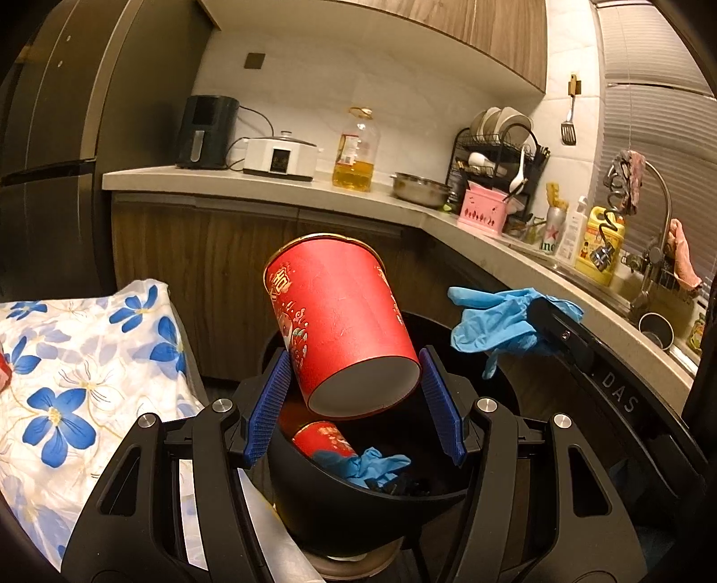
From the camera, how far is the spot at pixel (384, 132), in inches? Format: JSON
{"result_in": 44.2}

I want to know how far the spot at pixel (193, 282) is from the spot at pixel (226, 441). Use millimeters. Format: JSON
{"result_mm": 782}

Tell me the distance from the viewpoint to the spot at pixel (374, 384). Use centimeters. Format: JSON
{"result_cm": 10.5}

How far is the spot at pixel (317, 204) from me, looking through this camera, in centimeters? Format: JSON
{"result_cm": 67.2}

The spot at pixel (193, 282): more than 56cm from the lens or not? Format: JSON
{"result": true}

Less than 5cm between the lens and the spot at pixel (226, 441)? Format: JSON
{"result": false}

